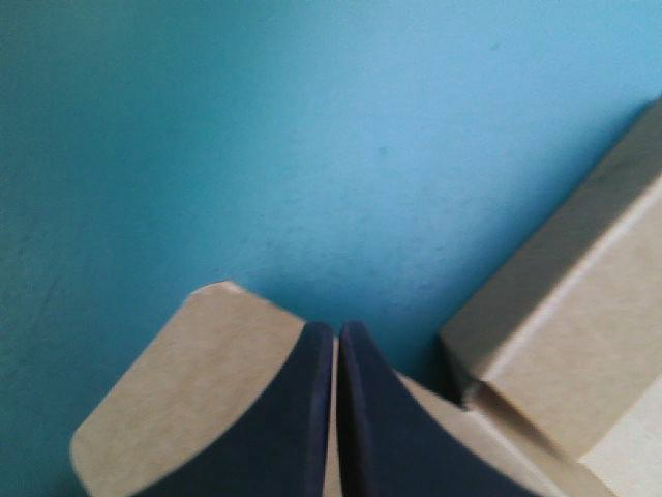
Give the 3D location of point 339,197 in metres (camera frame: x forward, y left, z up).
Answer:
(0.285, -0.006, 0.015)

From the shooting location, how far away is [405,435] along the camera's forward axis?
75 millimetres

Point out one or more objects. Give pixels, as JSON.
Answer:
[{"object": "wall", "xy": [559, 351]}]

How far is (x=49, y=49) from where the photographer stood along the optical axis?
11.98 inches

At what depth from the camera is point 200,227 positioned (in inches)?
11.34

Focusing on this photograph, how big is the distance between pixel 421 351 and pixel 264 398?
0.664 feet

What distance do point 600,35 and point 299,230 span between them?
19.7cm

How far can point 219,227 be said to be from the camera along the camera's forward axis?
28.7 centimetres

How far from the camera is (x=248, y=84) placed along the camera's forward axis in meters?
0.294

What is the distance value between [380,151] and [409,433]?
0.223 metres

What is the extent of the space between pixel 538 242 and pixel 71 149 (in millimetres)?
263

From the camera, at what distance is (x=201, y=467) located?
6.5cm

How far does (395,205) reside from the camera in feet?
0.926

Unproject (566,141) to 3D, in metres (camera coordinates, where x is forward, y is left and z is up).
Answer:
(0.279, -0.128, 0.045)

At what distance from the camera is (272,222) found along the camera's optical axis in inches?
11.25
